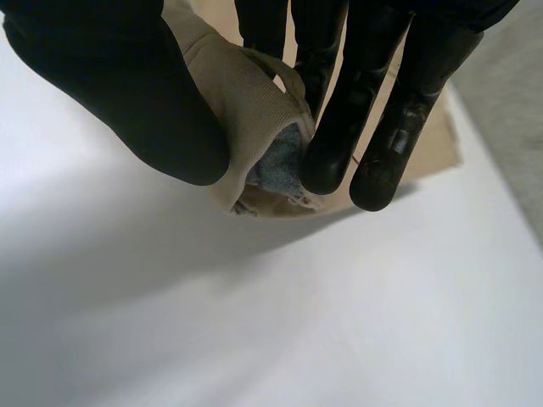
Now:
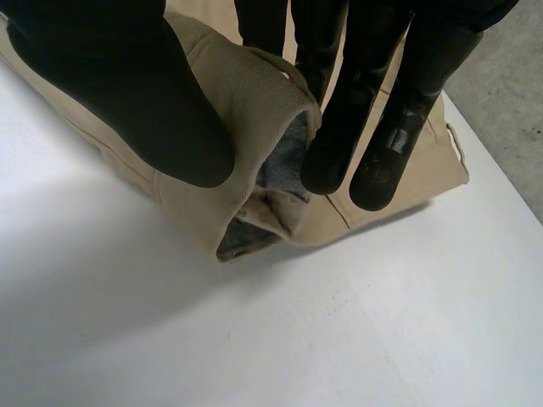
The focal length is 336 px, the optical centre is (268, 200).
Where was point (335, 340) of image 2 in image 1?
[298, 325]
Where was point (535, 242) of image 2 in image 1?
[521, 250]
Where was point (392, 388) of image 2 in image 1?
[346, 372]
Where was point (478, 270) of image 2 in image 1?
[454, 272]
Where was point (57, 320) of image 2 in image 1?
[51, 288]
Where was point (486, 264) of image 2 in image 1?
[463, 267]
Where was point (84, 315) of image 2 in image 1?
[74, 285]
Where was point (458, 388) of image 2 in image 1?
[411, 378]
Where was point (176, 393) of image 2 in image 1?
[147, 357]
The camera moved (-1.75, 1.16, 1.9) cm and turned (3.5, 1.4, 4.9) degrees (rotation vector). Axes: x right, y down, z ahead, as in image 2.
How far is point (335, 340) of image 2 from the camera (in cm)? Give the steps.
Same point in image 1: (298, 325)
Lens distortion: small
Corrected for the turn = (298, 325) rotated by (-3.5, -1.4, -4.9) degrees = (302, 346)
Shift in x = 302 − 335 = -33 px
Pixels from centre = 302 − 268 = 34 px
Depth = (focal length × move right − pixels from centre × move ahead) / shift = (336 × (-1.75) − 34 × 1.9) / (-33) = (-588 − 64.6) / (-33) = -652.6 / (-33) = 19.8 cm
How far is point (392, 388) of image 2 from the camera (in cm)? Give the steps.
Same point in image 1: (346, 372)
Lens distortion: small
Corrected for the turn = (346, 372) rotated by (-3.5, -1.4, -4.9) degrees = (356, 390)
Shift in x = 356 − 392 = -36 px
Pixels from centre = 356 − 268 = 88 px
Depth = (focal length × move right − pixels from centre × move ahead) / shift = (336 × (-1.75) − 88 × 1.9) / (-36) = (-588 − 167.2) / (-36) = -755.2 / (-36) = 21.0 cm
